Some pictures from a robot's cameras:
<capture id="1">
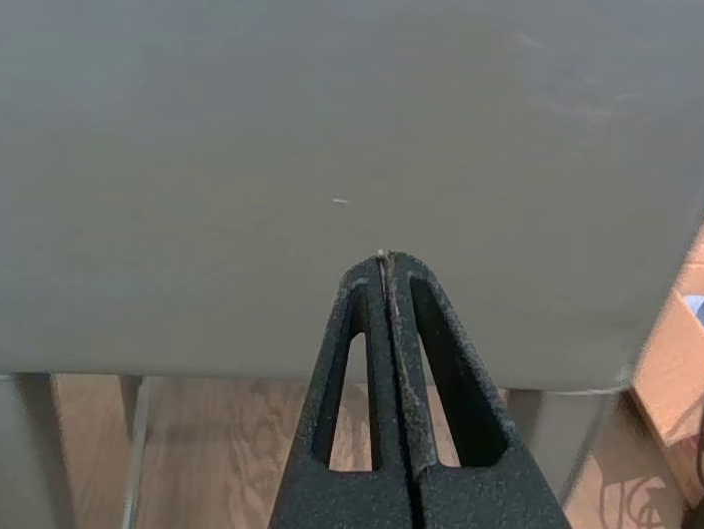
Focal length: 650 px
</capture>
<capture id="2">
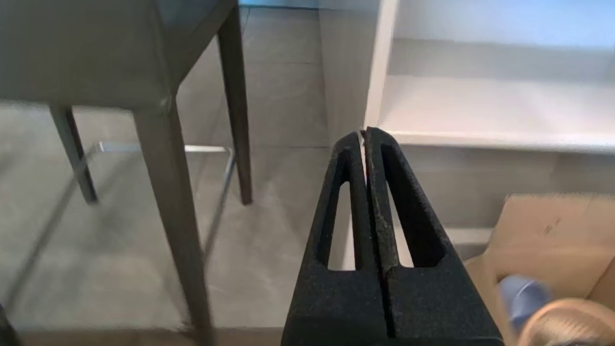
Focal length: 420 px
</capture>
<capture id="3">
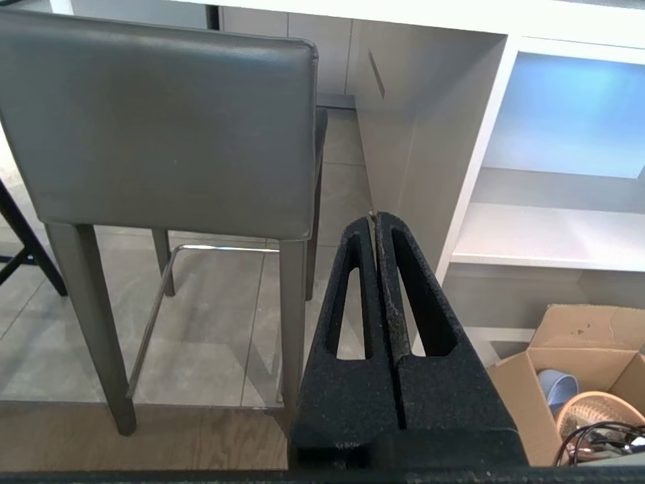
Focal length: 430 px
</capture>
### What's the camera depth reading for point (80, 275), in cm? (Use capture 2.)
94.3

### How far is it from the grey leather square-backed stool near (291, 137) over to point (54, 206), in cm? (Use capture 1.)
10.3

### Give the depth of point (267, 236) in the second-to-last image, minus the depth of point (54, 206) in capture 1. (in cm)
78.1

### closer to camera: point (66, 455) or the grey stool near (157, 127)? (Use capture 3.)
grey stool near (157, 127)

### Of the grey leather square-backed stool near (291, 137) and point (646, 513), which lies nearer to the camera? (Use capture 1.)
grey leather square-backed stool near (291, 137)

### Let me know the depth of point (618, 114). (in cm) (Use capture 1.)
26.2

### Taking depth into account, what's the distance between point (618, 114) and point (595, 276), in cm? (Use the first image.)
8.2

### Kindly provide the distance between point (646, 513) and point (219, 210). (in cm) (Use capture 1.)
91.5

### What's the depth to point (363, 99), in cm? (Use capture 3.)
202.4

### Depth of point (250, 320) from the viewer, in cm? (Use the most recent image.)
122.0

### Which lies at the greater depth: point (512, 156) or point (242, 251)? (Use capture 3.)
point (242, 251)

